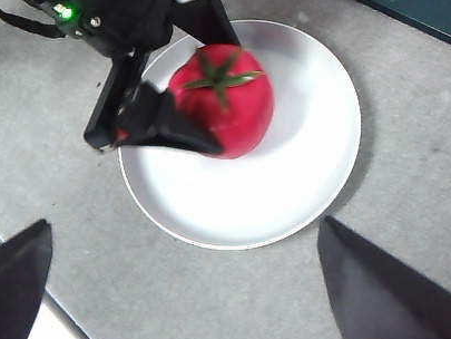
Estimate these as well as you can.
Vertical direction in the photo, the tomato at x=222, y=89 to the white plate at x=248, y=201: down.
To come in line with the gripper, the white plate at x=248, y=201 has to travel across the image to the left.
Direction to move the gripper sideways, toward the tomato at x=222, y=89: right.
